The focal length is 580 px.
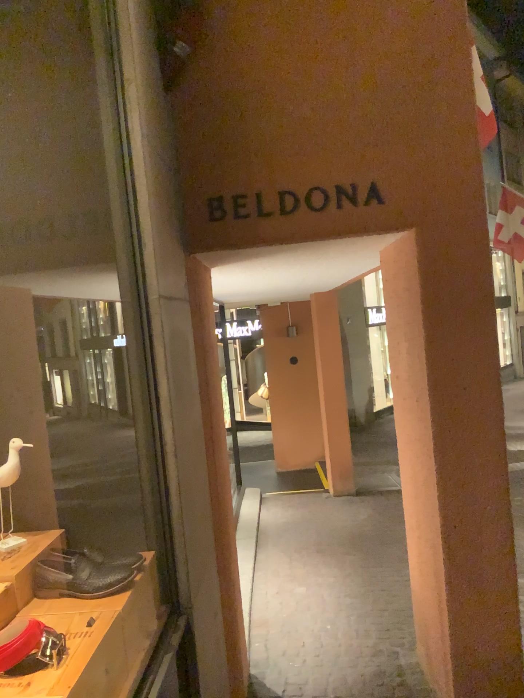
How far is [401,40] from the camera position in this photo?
2.30 metres

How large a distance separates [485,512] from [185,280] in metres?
1.54

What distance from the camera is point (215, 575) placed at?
2.51 metres

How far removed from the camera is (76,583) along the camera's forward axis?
5.09 ft

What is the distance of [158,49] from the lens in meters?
2.17

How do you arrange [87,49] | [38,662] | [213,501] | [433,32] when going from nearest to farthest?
[38,662]
[87,49]
[433,32]
[213,501]

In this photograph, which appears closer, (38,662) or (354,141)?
(38,662)

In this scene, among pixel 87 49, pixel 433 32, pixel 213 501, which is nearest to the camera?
pixel 87 49

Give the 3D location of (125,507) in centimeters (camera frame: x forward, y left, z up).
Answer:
(185, 43, -53)

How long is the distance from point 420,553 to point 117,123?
6.70 feet

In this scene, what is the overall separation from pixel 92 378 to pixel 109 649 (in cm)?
77

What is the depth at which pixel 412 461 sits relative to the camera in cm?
250

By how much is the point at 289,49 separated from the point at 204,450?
1.63 meters

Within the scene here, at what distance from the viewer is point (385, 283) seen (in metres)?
2.88

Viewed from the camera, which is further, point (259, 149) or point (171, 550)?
point (259, 149)

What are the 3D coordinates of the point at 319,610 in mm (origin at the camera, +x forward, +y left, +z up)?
(3748, -377, -1739)

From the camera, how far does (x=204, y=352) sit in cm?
244

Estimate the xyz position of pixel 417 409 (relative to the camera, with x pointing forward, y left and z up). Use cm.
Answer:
(241, -65, -28)

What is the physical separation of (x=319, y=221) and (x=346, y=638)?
244 centimetres

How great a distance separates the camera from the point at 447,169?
231 centimetres

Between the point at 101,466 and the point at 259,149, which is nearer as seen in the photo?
the point at 101,466

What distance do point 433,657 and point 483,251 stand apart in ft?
5.60

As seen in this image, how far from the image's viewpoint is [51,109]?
5.91 feet
